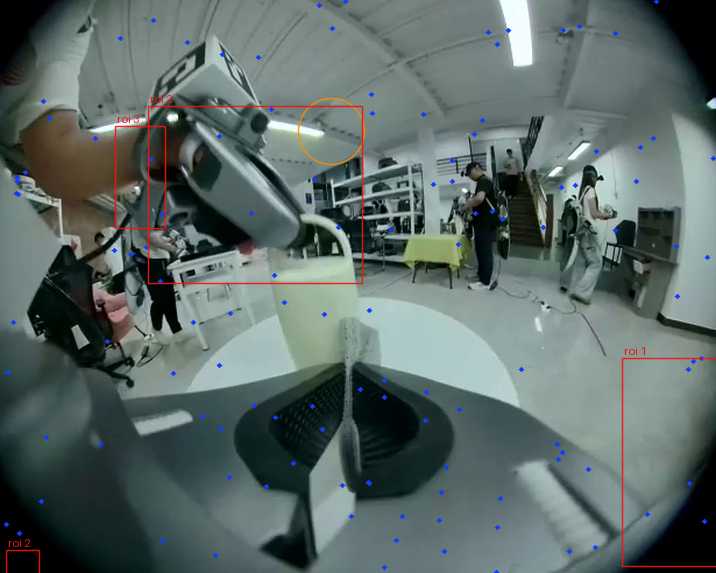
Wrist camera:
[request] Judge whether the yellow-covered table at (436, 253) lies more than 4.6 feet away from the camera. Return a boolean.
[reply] True
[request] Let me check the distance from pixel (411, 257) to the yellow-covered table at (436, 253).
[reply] 1.2 feet
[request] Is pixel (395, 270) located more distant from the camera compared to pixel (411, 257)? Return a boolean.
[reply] True
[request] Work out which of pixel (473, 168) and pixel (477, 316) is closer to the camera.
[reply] Pixel (477, 316)
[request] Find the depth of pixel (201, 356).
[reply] 3.7 feet
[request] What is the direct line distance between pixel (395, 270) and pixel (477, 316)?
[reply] 6.1 feet
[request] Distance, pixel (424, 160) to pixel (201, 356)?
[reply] 14.2 feet
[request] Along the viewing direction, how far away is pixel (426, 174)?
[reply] 9.5 feet
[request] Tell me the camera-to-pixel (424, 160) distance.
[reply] 9.2 feet
